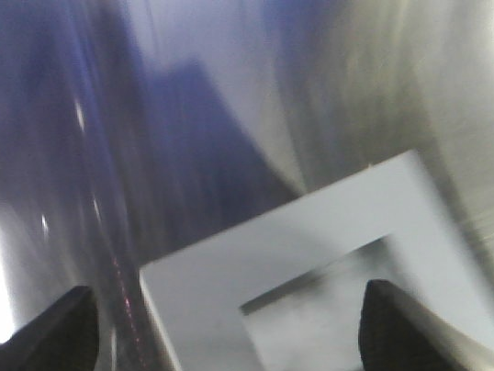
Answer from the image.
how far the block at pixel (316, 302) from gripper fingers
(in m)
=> 0.038 metres.
